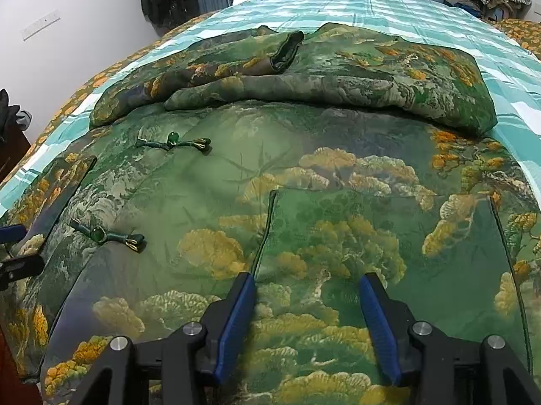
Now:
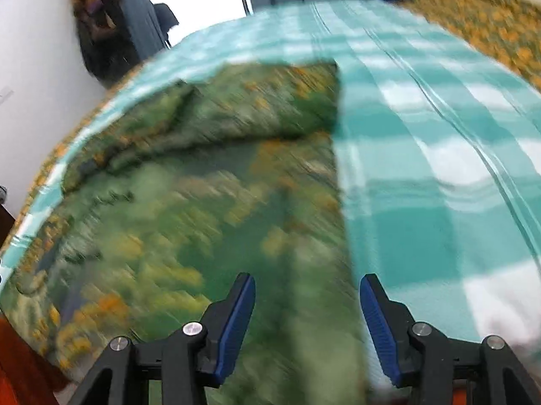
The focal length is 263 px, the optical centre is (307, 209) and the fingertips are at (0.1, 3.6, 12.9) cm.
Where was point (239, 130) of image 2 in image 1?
[400, 97]
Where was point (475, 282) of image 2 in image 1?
out of view
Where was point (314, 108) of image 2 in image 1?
[484, 102]
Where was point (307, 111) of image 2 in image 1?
[479, 103]
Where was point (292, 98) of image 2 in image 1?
[454, 81]
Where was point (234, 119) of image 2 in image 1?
[385, 80]
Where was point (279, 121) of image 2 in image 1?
[452, 104]
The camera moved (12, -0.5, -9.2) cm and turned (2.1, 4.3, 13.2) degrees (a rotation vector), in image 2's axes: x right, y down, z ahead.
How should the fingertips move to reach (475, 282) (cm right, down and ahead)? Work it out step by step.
Match in image 1: out of view, so can't triangulate
Estimated depth: about 16.5 cm
Right of the camera: about 12.8 cm
Down from the camera: about 5.6 cm
Offset = (right, down, depth) - fingertips = (12.8, 5.6, 16.5) - (0.1, 3.6, 12.9) = (12.7, 2.0, 3.6) cm
Would closing now pinch that exact spot? no
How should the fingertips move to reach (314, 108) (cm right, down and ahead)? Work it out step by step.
Match in image 1: (484, 102)
Lens distortion: too large to triangulate
Estimated depth: about 30.2 cm
Right of the camera: about 0.9 cm
Down from the camera: about -12.3 cm
Offset = (right, down, depth) - fingertips = (0.9, -12.3, 30.2) - (0.1, 3.6, 12.9) = (0.8, -15.9, 17.3) cm
Would closing now pinch that exact spot? no
